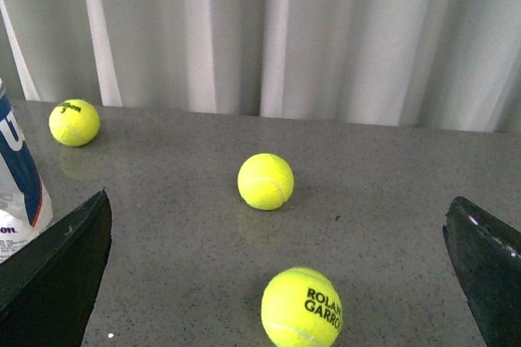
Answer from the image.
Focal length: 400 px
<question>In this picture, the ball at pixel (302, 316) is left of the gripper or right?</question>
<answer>Right.</answer>
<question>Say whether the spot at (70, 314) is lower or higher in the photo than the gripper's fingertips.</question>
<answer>Lower.</answer>
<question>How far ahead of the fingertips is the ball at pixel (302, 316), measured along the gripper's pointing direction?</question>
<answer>About 11.6 centimetres.</answer>
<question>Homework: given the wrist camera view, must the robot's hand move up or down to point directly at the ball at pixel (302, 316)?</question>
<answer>Down.</answer>
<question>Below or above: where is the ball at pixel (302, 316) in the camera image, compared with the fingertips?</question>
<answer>Below.</answer>
